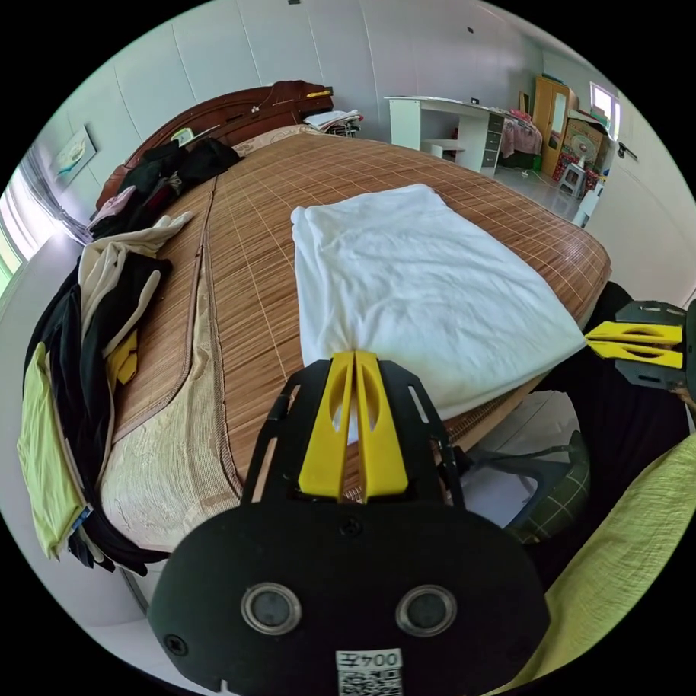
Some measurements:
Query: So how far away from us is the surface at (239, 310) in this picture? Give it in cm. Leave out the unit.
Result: 25.9
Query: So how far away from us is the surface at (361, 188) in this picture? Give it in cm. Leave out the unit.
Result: 39.8
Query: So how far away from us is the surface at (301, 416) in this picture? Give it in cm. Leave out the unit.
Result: 8.2
